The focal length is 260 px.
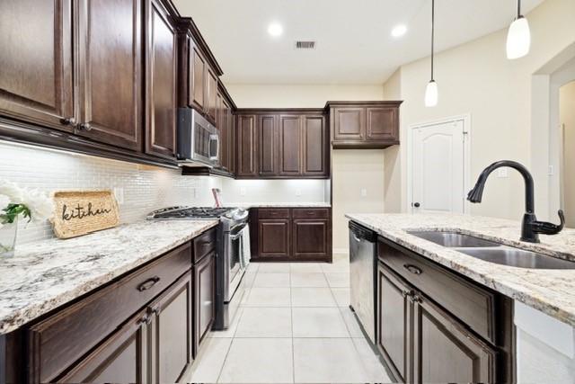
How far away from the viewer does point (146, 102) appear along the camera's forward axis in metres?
1.61

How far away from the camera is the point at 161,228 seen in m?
1.73

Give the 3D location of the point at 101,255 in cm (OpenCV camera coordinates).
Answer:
(-75, 26, 104)

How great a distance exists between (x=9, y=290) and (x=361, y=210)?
4426 mm

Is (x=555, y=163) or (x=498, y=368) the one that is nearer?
(x=498, y=368)

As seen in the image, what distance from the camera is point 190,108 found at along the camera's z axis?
215cm

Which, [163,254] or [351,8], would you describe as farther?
[351,8]

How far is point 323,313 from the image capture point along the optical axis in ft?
8.03

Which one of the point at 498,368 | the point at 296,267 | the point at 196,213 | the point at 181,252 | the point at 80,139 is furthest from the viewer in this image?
the point at 296,267

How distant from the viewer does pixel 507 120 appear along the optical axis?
3154mm

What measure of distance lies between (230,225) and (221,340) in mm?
906

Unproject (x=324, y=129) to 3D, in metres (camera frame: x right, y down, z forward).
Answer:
(0.63, -1.05, 4.29)

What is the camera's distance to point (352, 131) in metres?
4.12

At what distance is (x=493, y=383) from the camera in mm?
772

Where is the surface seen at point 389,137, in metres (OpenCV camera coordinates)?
(1.63, -0.88, 4.09)

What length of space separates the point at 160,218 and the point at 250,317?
1.20 meters

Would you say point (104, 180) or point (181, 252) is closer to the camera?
point (181, 252)

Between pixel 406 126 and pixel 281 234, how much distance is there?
8.53 ft

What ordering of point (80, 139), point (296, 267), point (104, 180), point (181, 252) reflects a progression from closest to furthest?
1. point (80, 139)
2. point (181, 252)
3. point (104, 180)
4. point (296, 267)

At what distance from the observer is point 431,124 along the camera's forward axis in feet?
12.4

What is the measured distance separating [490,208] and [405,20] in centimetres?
255

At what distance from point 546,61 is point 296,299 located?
11.7 feet

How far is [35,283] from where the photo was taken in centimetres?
73
